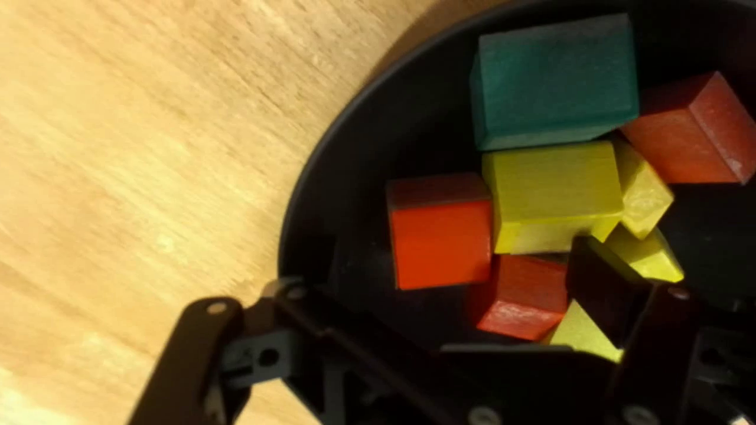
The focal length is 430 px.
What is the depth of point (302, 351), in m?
0.115
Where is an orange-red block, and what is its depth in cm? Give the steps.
Location: (439, 204)
Opposite edges: (436, 176), (447, 285)
Apparent size = √((447 - 436)² + (285 - 176)²) = 110 px
Actual size ≈ 4.1 cm
Depth = focal length × actual size / apparent size = 430 × 4.1 / 110 = 16.0 cm
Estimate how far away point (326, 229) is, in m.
0.162
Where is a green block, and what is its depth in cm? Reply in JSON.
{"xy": [552, 75], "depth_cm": 12.0}
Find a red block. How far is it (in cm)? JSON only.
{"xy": [691, 134], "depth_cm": 13.1}
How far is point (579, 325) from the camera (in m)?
0.164
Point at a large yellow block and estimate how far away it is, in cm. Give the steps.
Location: (552, 182)
Opposite edges: (493, 205), (620, 192)
Apparent size = √((620 - 493)² + (205 - 192)²) = 128 px
Actual size ≈ 4.0 cm
Depth = focal length × actual size / apparent size = 430 × 4.0 / 128 = 13.4 cm
